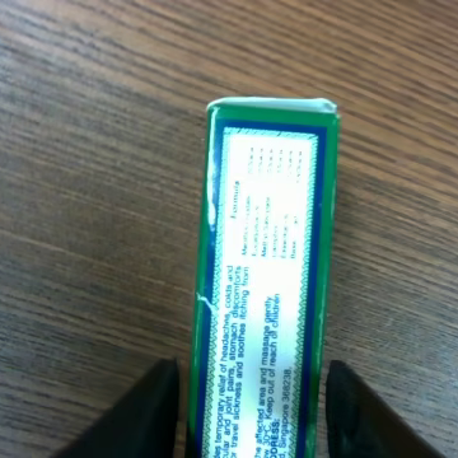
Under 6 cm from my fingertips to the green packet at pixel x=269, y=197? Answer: Yep
